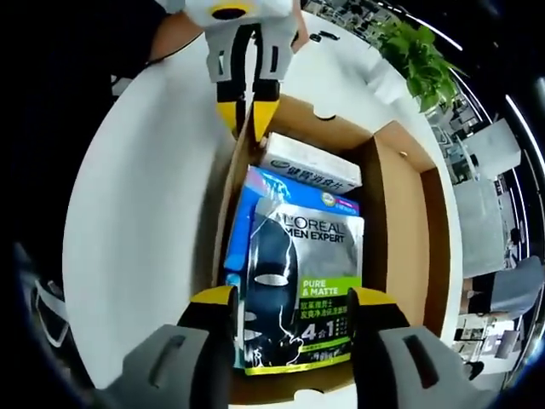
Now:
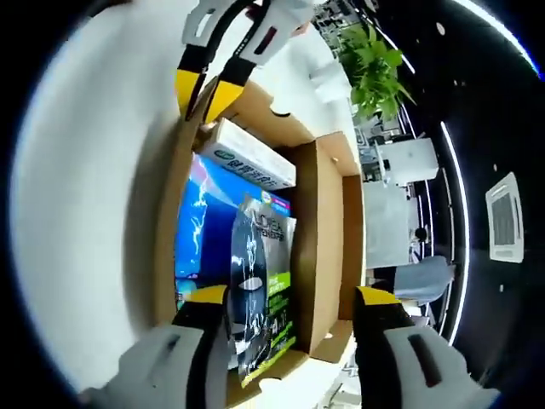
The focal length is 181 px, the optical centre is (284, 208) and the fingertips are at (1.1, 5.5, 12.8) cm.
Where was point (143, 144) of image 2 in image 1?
[211, 169]
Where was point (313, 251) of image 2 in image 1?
[384, 252]
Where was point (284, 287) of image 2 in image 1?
[339, 293]
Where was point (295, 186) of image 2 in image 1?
[362, 185]
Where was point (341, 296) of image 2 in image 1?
[426, 304]
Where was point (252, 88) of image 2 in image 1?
[291, 101]
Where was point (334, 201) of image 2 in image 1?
[409, 197]
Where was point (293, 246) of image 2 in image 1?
[364, 249]
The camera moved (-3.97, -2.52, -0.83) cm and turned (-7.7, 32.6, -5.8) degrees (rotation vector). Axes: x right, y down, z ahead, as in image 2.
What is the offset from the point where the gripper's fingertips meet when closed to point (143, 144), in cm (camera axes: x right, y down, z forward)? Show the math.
In image 1: (211, 169)
Lens distortion: too large to triangulate
Depth ~ 13.5 cm
Right of the camera ~ -14.7 cm
Down from the camera ~ -6.6 cm
From the fingertips = (right, down, depth) - fingertips = (-14.7, -6.6, 13.5) - (1.1, 5.5, 12.8) = (-15.8, -12.1, 0.7) cm
Between the fingers? no
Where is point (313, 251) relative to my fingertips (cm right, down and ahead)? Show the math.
In image 1: (384, 252)
Lens distortion: too large to triangulate
Depth ~ 20.6 cm
Right of the camera ~ 3.4 cm
Down from the camera ~ 5.1 cm
From the fingertips = (right, down, depth) - fingertips = (3.4, 5.1, 20.6) - (1.1, 5.5, 12.8) = (2.3, -0.4, 7.8) cm
Between the fingers? no
